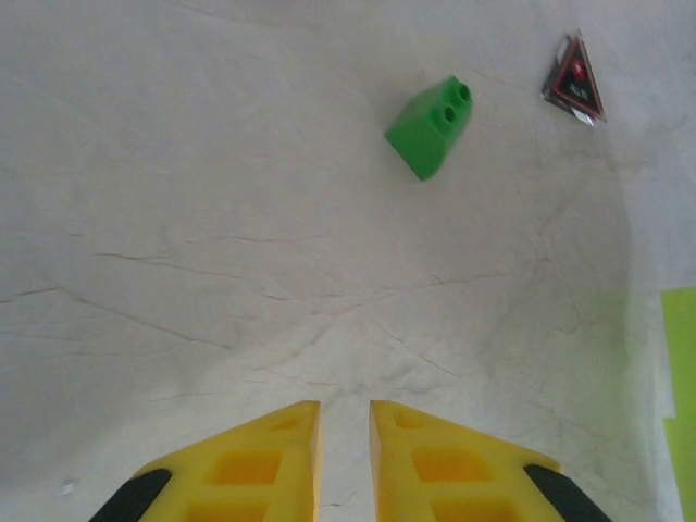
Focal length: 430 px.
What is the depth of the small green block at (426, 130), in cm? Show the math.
Actual span ≈ 4.3 cm
Edge pixels: (404, 160), (462, 84)
Apparent span = √((462 − 404)² + (160 − 84)²) = 96 px
Distance = focal length × actual span / apparent span = 430 × 4.3 / 96 = 19.3 cm
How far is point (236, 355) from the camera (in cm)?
16.2
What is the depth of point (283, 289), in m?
0.175
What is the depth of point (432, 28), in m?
0.235
